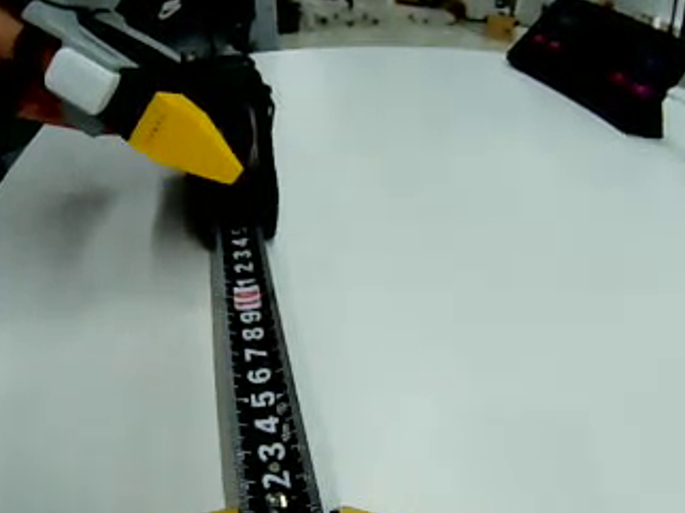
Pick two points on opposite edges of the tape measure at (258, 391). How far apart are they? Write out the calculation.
Physical size ≈ 2.6 cm
Opposite edges: (219, 399), (293, 386)
Apparent size = √((293 − 219)² + (399 − 386)²) = 75 px
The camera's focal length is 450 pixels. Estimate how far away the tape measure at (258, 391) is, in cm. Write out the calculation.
Distance from the camera = focal length × physical size / apparent size = 450 × 2.6 / 75 = 15.6 cm
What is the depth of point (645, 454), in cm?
12.5
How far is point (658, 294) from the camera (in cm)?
18.1
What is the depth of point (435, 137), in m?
0.323
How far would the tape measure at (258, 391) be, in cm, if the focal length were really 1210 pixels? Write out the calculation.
Distance from the camera = focal length × physical size / apparent size = 1210 × 2.6 / 75 = 41.9 cm
